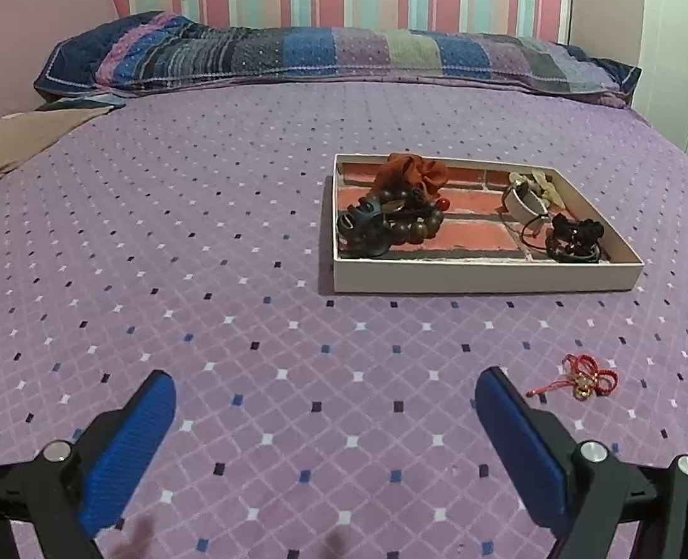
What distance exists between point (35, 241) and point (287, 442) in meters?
0.425

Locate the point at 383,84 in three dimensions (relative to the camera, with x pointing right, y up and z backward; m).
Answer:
(0.119, 0.559, -1.019)

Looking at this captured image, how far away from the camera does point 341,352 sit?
0.924ft

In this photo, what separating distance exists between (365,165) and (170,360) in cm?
35.4

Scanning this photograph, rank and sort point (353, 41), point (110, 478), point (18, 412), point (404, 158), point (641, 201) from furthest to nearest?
point (353, 41)
point (641, 201)
point (404, 158)
point (18, 412)
point (110, 478)

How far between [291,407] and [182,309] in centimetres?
13.5

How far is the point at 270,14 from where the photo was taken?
4.737ft

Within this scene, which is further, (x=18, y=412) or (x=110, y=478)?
(x=18, y=412)

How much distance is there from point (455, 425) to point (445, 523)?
0.067m

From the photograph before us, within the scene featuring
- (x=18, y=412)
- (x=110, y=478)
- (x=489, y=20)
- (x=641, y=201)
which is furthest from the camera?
(x=489, y=20)

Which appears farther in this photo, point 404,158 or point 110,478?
point 404,158

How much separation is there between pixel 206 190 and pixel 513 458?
49.3 centimetres

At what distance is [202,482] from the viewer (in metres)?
0.197

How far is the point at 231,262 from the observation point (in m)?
0.365

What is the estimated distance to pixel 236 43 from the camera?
1057mm

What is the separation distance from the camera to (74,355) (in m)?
0.256

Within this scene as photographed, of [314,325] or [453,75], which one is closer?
[314,325]

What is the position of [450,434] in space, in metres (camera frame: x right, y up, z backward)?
(0.068, -0.098, -0.227)

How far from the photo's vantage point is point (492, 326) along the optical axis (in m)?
0.301

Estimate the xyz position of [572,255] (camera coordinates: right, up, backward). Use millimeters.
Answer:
(249, 23, -372)

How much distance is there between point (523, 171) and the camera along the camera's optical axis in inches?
19.87

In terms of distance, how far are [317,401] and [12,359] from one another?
10.58 inches

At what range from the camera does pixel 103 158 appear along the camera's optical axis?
604mm
